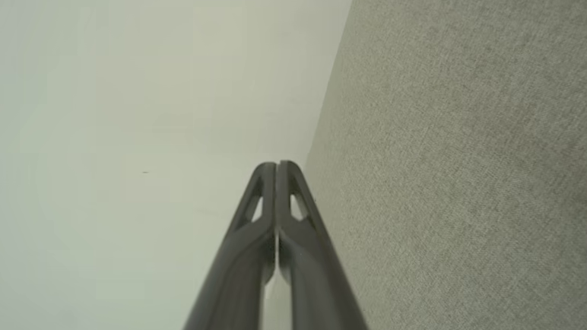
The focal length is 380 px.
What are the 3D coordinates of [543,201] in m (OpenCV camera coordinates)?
(0.106, 0.015, 0.158)

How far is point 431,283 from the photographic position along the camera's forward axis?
0.218 metres

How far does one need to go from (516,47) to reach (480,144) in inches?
1.98

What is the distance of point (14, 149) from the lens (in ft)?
1.651

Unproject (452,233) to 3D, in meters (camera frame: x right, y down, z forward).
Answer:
(0.088, 0.038, 0.207)

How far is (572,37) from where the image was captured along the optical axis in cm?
15.3

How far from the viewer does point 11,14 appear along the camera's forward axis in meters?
0.442

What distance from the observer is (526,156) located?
167 mm

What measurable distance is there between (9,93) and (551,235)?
59.2 centimetres

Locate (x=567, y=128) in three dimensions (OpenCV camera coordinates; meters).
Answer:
(0.112, -0.015, 0.151)

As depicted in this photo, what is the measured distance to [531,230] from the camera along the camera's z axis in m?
0.162

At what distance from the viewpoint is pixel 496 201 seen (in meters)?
0.181

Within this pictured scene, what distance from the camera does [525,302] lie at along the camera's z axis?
16.0 cm

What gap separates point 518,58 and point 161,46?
17.14 inches

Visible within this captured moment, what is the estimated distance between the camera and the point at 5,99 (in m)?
0.478
